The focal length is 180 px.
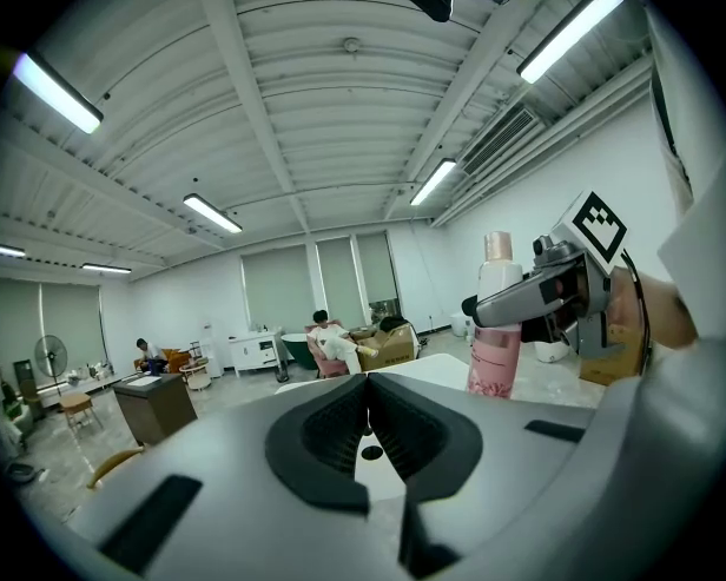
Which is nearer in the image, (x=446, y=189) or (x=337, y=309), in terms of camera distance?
(x=446, y=189)

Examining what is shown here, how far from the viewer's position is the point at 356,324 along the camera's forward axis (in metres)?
3.87

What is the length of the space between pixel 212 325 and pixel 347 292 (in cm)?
311.8

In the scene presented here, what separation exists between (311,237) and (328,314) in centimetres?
173.1

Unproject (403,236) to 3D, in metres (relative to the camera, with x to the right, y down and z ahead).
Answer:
(0.950, -1.268, 3.993)

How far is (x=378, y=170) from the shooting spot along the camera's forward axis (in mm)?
2205

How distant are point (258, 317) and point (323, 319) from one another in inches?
71.70

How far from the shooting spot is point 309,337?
2.56 metres

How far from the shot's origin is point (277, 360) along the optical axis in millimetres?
2991

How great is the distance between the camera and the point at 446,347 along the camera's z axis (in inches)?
116.36

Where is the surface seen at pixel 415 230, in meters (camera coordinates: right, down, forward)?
(1.255, -1.440, 4.039)

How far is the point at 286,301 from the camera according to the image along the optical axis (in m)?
3.64

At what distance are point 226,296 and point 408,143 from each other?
4.28m

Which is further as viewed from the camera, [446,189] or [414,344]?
[446,189]

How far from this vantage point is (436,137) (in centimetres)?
143.7

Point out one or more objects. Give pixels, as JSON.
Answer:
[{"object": "bottle", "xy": [495, 332]}]

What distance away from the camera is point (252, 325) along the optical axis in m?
3.43

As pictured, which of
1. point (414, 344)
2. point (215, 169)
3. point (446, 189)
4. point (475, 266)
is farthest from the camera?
point (475, 266)
